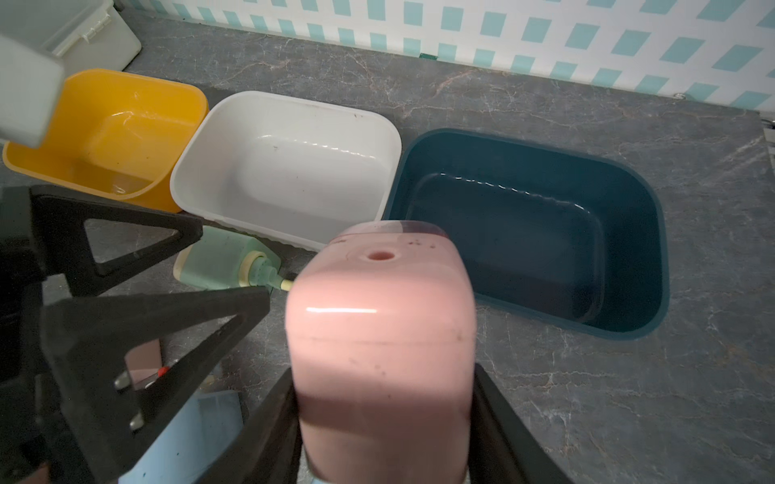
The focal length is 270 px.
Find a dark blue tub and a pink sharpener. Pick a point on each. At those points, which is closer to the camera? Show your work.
Dark blue tub: at (550, 219), depth ≈ 32.1 cm
Pink sharpener: at (380, 311), depth ≈ 6.5 cm
Comparison: 6.5 < 32.1
Closer: pink sharpener
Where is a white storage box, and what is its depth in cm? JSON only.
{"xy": [286, 165], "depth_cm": 37.8}
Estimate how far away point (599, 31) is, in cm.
37.4
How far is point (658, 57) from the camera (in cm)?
37.6
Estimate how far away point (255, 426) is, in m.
0.068
